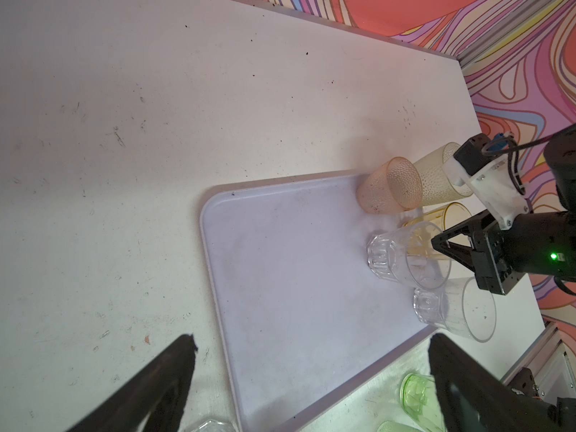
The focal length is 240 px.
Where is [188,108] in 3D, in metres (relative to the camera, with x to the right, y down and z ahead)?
(-0.122, -0.125, 0.312)

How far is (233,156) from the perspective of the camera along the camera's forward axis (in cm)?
32.3

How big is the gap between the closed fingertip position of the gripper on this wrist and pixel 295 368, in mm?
239

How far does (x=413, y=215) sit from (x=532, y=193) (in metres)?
0.431

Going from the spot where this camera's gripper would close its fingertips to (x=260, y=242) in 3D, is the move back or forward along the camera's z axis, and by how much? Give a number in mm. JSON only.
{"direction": "forward", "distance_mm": 217}

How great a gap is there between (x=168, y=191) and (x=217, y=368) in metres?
0.188

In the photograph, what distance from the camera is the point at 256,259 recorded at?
30.5cm

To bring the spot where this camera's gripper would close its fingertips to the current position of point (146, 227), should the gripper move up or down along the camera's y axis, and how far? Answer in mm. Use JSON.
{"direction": "up", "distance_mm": 38}

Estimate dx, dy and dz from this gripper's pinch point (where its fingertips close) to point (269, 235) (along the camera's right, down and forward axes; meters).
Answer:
(-0.031, -0.026, 0.224)

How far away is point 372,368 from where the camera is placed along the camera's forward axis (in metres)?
0.335

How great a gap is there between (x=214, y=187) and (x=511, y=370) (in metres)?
0.672

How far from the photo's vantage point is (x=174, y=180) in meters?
0.290

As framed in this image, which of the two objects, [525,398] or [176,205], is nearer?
[176,205]

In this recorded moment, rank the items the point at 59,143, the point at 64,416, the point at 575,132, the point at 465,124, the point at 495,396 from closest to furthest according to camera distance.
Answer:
the point at 495,396 → the point at 575,132 → the point at 64,416 → the point at 59,143 → the point at 465,124

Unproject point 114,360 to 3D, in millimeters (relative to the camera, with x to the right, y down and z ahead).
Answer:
(-159, 124, 242)

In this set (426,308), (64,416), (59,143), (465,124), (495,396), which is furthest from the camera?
(465,124)

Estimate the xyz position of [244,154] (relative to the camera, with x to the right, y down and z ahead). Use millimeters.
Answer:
(-56, -77, 329)

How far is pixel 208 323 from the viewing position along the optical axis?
0.275m

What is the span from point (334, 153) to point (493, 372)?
50.9 centimetres

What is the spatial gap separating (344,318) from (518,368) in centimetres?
46.4

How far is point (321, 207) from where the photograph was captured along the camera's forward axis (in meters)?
0.357

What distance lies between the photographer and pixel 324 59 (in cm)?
42.1

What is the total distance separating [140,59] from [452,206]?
45.4cm

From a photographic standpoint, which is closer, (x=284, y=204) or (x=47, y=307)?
(x=47, y=307)

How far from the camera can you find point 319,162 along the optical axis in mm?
373

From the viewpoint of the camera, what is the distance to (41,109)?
25.8 centimetres

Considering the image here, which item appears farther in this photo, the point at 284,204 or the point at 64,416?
the point at 284,204
